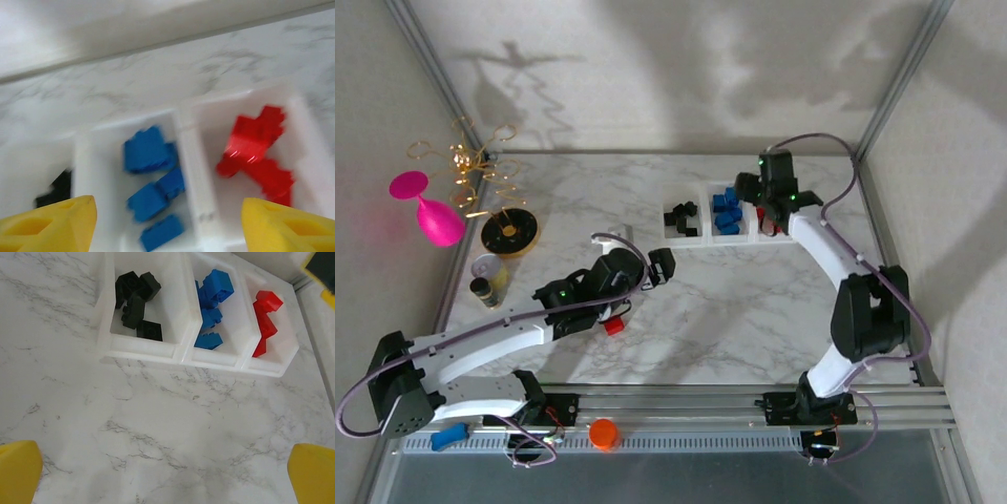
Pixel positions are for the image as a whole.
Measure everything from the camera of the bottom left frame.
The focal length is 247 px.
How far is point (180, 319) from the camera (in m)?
0.342
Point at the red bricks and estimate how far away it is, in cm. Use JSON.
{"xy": [265, 319], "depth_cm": 44.1}
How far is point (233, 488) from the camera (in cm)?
35.8
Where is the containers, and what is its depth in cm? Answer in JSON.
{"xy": [178, 353], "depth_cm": 34.1}
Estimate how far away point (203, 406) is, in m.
0.385
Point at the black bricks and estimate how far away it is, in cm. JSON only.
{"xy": [134, 306], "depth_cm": 33.8}
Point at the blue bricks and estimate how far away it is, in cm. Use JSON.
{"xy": [213, 304], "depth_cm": 42.4}
